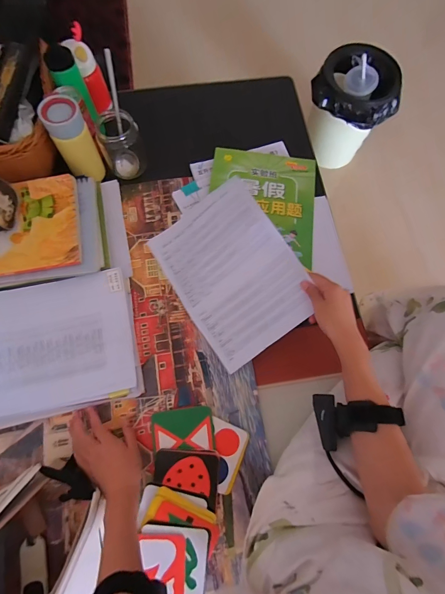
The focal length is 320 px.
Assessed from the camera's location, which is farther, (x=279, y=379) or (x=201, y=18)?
(x=201, y=18)

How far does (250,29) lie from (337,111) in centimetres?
80.8

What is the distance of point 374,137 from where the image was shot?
1002 millimetres

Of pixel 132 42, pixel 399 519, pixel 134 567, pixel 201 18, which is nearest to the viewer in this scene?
pixel 399 519

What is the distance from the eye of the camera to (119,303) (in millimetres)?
546

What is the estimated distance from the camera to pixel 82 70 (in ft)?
1.931

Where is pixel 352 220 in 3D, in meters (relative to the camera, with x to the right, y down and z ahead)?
(0.467, -0.274, 1.141)

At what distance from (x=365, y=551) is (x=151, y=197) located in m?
0.613

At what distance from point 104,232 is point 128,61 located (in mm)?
967

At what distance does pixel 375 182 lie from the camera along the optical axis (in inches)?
41.27

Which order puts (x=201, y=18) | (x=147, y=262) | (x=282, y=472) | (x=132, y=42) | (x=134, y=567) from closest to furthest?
(x=134, y=567)
(x=282, y=472)
(x=147, y=262)
(x=132, y=42)
(x=201, y=18)

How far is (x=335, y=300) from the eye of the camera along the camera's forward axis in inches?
17.74

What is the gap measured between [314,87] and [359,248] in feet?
1.764

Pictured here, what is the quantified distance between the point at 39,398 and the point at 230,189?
478 millimetres

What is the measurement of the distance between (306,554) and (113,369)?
14.13 inches

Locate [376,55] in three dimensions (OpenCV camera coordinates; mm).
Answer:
(448, -702, 925)

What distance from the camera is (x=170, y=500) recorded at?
477 millimetres

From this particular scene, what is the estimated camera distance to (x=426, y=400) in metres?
0.414

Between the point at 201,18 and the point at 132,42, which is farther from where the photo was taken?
the point at 201,18

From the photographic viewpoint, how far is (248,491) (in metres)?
0.501

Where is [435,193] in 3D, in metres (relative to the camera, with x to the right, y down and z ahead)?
(0.732, -0.356, 1.091)

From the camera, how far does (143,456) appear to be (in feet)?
1.673
